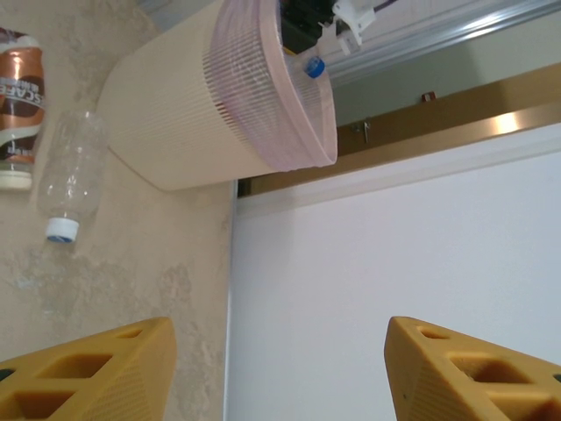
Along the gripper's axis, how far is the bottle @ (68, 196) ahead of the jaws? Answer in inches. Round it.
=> 11 in
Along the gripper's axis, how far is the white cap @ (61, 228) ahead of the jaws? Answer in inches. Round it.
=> 10 in
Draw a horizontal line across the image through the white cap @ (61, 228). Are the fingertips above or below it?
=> below
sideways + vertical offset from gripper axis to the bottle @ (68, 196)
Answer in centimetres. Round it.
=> 24 cm to the left, 9 cm down
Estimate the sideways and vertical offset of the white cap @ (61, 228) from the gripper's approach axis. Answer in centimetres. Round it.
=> 24 cm to the left, 12 cm down
